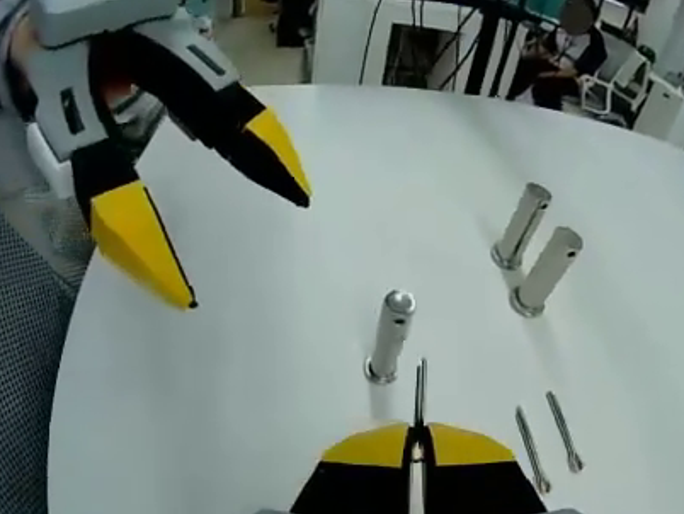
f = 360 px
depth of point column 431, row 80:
85 inches
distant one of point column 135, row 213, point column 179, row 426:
Point column 179, row 426
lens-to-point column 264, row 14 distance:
156 inches
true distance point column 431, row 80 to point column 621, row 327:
92 inches
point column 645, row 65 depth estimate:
78 inches
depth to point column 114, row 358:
7 inches
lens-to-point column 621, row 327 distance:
8 inches
